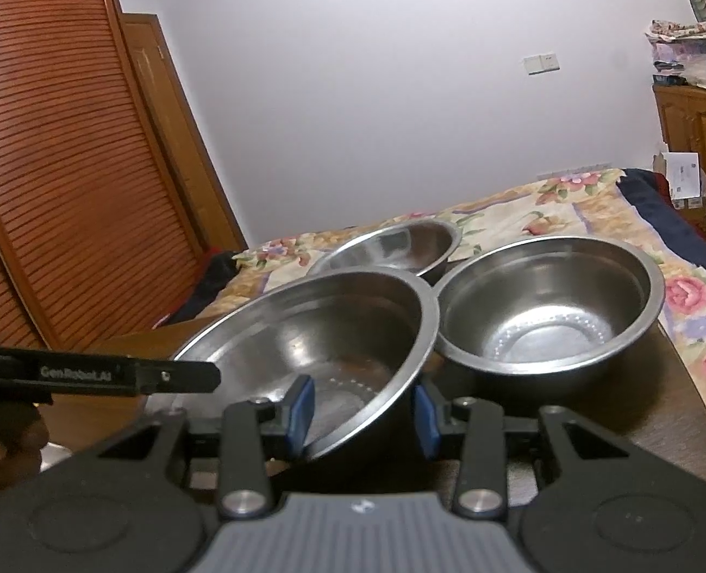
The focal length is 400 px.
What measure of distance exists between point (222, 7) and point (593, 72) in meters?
1.96

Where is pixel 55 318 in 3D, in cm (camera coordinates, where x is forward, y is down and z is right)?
(81.0, 7.8, -76.2)

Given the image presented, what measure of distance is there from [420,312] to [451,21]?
1912mm

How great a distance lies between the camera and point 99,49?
3.192 ft

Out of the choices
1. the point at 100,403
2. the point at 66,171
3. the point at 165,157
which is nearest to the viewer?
the point at 100,403

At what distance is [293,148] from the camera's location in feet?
6.71

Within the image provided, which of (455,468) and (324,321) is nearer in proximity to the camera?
(455,468)

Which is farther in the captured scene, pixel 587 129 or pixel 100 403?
pixel 587 129

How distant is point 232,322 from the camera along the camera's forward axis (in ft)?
0.73

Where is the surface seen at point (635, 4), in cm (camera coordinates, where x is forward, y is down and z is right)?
(117.4, -136.7, 133.7)

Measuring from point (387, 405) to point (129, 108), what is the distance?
1.42m

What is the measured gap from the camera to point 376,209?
2093mm

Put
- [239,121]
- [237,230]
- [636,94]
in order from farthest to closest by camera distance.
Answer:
[237,230]
[239,121]
[636,94]

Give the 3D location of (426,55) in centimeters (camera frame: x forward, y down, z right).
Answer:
(164.6, -110.1, 34.3)

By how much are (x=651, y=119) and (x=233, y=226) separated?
238.6 centimetres

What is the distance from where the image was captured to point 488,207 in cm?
118.0

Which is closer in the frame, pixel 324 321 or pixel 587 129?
pixel 324 321

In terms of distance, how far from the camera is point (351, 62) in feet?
5.74

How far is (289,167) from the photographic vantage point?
210.7 centimetres

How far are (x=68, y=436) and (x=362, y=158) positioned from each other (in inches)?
74.59

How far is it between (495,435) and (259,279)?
4.006 feet

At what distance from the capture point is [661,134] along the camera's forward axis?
4.746 feet

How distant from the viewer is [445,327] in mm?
183
